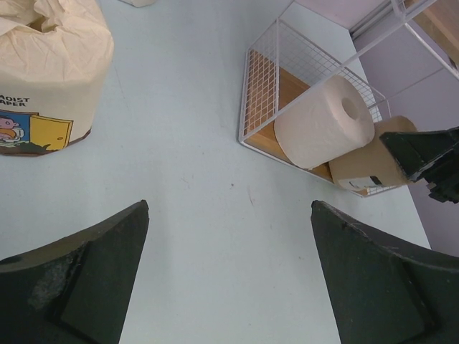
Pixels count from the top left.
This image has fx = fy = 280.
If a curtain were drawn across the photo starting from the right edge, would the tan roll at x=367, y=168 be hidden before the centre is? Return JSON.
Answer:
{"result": "yes"}
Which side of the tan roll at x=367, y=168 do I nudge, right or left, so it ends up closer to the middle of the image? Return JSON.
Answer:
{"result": "right"}
